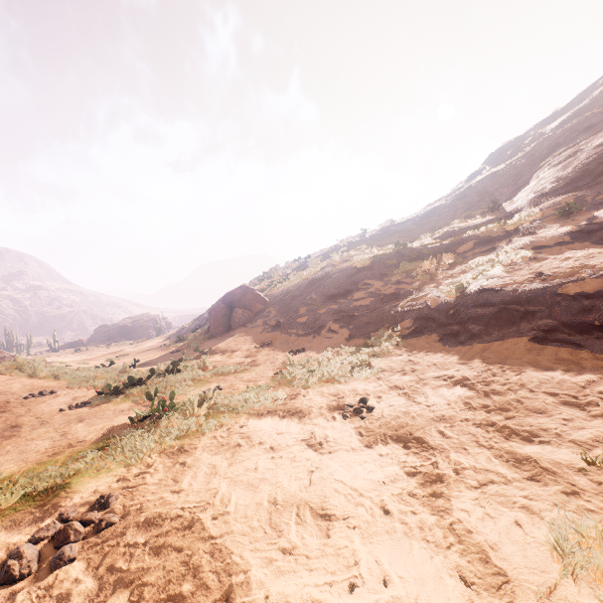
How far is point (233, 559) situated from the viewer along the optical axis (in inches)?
78.5

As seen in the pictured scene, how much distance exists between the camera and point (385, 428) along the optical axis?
146 inches

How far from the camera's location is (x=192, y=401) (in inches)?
198

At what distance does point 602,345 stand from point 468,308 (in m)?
2.60

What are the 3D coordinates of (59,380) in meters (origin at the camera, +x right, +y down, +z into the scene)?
(-7.70, 2.53, 10.08)

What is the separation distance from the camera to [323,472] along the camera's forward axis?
2929 mm

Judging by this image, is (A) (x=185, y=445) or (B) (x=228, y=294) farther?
(B) (x=228, y=294)

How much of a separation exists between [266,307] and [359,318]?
8559mm

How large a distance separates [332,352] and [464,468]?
616 cm

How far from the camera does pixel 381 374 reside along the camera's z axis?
6.00 m

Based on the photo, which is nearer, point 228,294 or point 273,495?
point 273,495

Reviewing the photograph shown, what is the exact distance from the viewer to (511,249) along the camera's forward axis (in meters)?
9.16

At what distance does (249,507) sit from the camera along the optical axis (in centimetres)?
254

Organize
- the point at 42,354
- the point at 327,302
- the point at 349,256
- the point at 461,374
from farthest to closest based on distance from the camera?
1. the point at 42,354
2. the point at 349,256
3. the point at 327,302
4. the point at 461,374

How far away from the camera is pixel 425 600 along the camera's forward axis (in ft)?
5.17

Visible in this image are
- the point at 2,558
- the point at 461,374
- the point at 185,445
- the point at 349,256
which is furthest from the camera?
the point at 349,256

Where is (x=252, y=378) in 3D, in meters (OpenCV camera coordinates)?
(-1.18, 1.89, 7.71)

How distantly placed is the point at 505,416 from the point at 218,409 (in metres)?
4.02

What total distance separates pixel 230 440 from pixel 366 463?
5.92 feet

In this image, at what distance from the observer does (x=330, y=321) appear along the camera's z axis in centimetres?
1175

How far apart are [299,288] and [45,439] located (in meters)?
13.6

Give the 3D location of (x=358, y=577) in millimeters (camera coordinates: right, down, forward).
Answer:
(310, 1514, 1742)

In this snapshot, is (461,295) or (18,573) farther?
(461,295)
